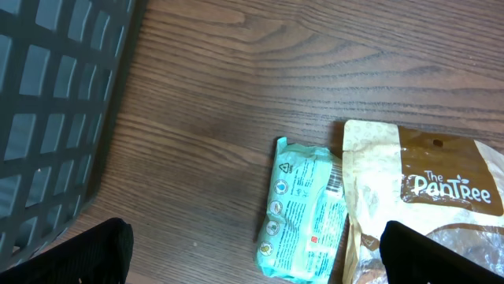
**Exercise: find the lateral displacement from the fingertips to the beige bag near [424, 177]. Round it.**
Right 0.13 m

**With respect to the gripper, is the teal packet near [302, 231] located on the left or on the right?**
Right

**What forward advance puts the fingertips level with the teal packet? Round it.**
0.10 m

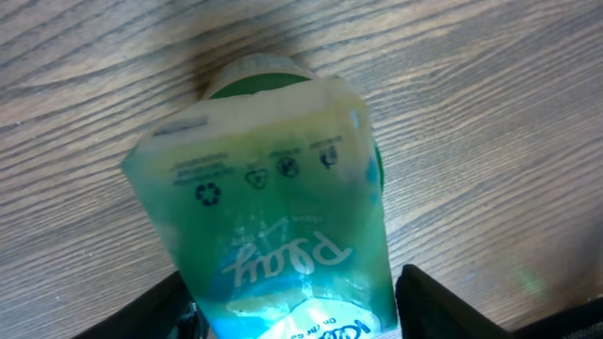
**Exercise: find the lateral displacement from the fingertips to the teal packet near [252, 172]. Round it.**
Left 0.01 m

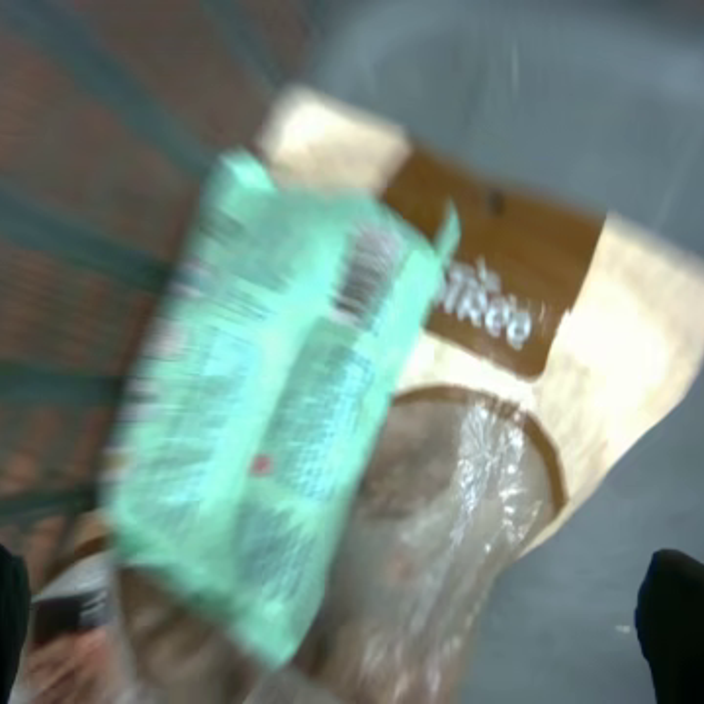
**Exercise: find the lateral displacement from the fingertips to the teal packet near [288, 323]. Round it.**
Left 0.01 m

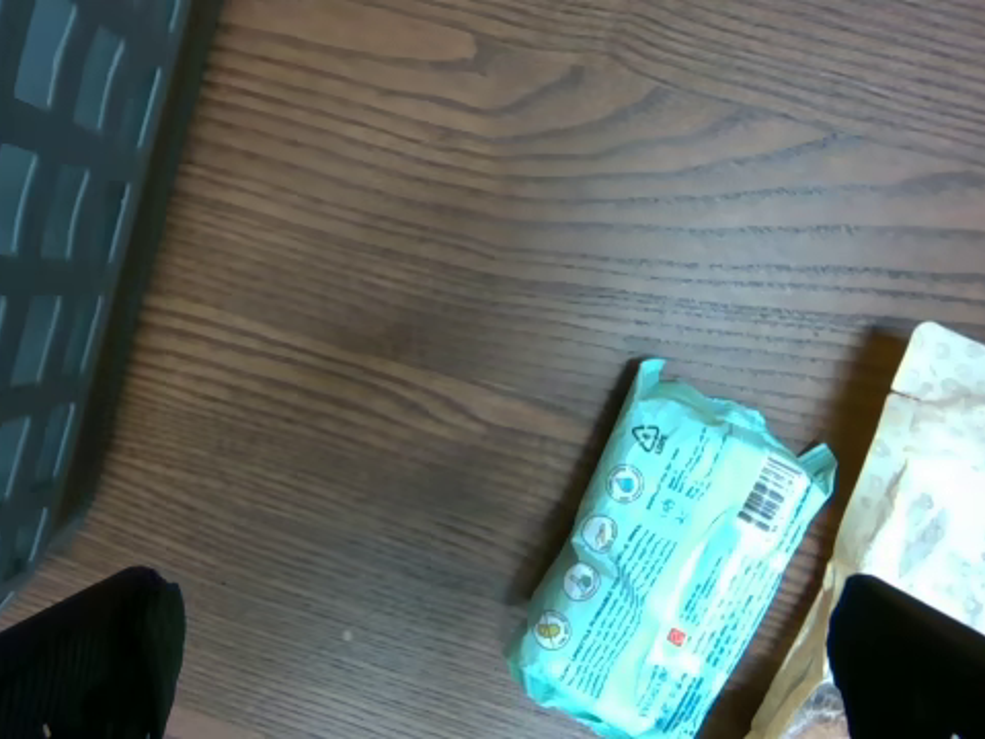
**Exercise: find the lateral displacement from the fingertips to the teal packet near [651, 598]. Round it.**
Right 0.05 m

